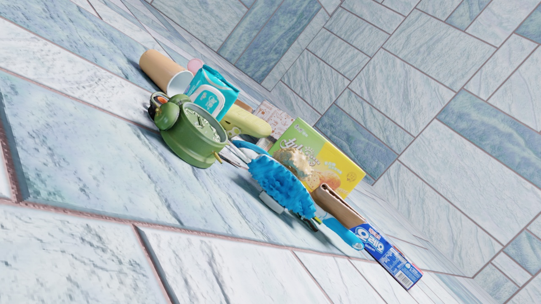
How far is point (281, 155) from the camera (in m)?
0.83
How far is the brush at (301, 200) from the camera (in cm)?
77.4
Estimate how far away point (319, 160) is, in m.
0.89
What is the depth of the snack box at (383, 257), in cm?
100.4
